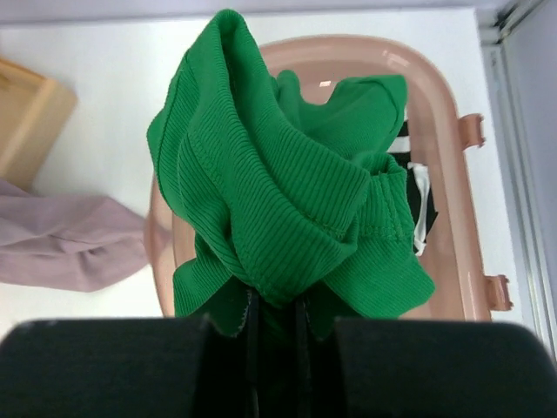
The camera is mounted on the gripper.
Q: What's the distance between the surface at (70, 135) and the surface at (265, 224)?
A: 49.2cm
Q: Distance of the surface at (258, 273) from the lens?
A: 10.1cm
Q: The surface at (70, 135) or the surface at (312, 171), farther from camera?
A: The surface at (70, 135)
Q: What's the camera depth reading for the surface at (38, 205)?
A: 36.8cm
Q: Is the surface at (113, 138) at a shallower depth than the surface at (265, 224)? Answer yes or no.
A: No
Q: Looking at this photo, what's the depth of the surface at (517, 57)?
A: 53.8cm
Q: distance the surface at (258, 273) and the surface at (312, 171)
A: 3.7cm
